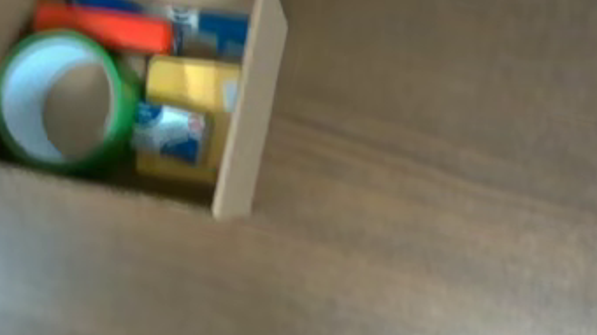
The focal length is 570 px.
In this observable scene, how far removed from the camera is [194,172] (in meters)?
0.39

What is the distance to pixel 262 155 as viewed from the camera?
40.2 cm

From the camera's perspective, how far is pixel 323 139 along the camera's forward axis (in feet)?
1.31

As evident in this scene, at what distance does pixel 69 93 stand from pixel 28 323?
17.5cm

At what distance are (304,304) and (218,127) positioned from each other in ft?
0.45

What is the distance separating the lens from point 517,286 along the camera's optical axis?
38.2 centimetres

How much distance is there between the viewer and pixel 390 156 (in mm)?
394

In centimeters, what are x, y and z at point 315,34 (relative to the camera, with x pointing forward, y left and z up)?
(40.3, -1.1, 9.2)

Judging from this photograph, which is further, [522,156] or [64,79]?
[64,79]

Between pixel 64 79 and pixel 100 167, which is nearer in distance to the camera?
pixel 100 167

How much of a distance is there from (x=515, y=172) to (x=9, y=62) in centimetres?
34.2

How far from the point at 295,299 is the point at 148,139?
14.9cm

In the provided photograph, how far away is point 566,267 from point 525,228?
3.6cm

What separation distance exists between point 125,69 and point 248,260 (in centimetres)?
15.7

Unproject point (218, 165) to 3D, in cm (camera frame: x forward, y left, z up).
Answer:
(38.7, 5.5, 0.1)

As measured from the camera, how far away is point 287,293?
1.298 feet

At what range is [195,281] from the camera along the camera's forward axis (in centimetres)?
40.1

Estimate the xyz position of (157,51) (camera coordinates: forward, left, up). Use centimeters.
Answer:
(37.8, 9.4, 7.7)

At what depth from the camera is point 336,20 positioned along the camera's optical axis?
40.2cm

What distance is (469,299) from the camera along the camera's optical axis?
385 millimetres
